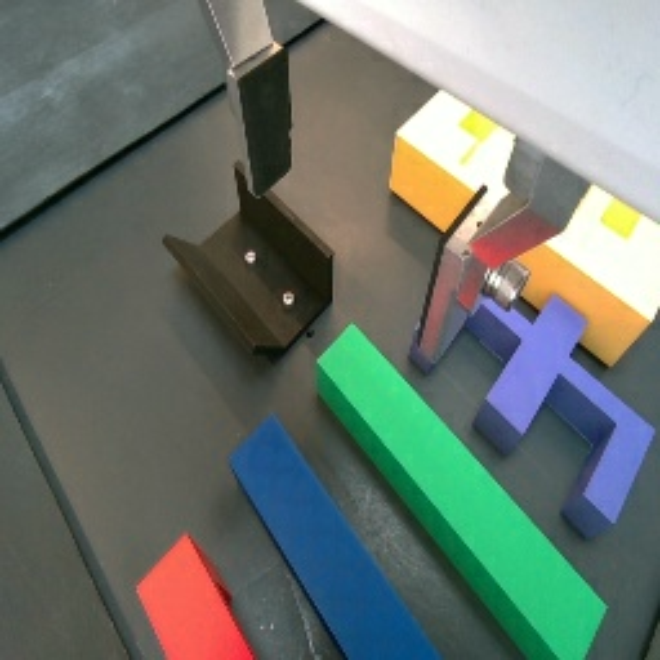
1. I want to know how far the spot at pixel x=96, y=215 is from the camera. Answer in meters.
0.401 meters
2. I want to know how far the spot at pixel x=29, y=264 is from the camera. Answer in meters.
0.374 meters
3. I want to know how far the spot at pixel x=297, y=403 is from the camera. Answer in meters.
0.315 meters
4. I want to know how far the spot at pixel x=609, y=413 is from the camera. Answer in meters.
0.278 meters
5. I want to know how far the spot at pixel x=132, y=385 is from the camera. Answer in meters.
0.321 meters
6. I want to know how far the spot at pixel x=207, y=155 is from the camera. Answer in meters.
0.438 meters
